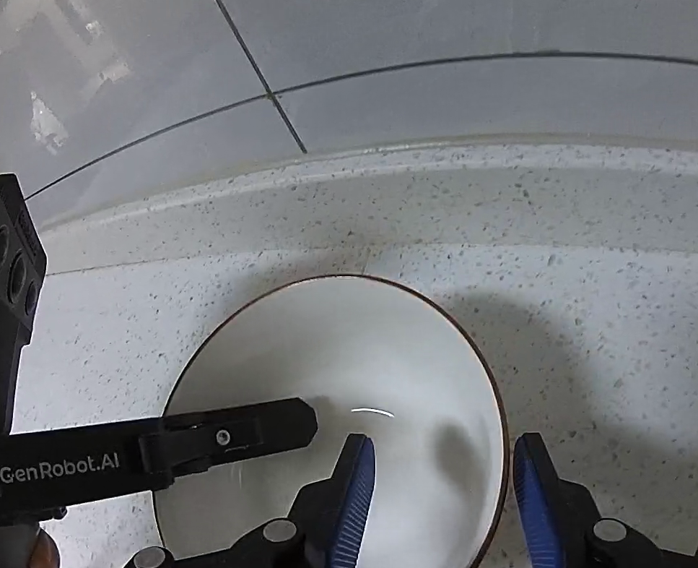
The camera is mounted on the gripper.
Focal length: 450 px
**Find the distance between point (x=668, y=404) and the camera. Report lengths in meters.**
Its depth is about 0.144 m.

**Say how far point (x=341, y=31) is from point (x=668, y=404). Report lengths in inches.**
The distance is about 7.8 in.

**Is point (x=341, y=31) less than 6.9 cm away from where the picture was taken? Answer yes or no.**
No.

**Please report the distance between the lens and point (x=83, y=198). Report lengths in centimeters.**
29.8 cm.

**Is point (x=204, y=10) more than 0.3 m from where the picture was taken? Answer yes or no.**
No.

